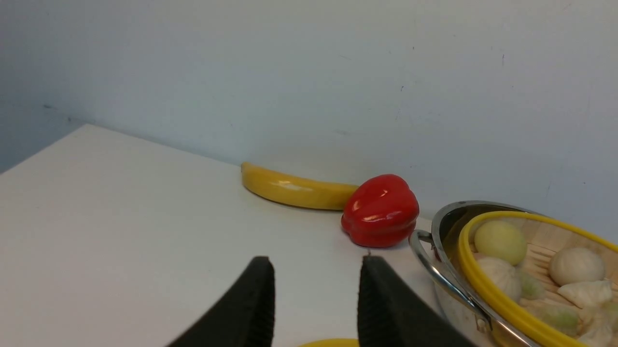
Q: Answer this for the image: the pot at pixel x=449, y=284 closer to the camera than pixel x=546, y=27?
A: yes
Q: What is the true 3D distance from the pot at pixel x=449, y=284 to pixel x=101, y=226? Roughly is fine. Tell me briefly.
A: Roughly 311 mm.
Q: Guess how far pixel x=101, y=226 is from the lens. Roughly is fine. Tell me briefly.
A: Close to 399 mm.
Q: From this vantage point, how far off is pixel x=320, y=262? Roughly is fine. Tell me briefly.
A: Approximately 451 mm.
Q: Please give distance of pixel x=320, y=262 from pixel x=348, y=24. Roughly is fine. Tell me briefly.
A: Looks like 267 mm.
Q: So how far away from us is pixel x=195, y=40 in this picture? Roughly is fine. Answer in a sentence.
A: The camera is 518 mm from pixel x=195, y=40.
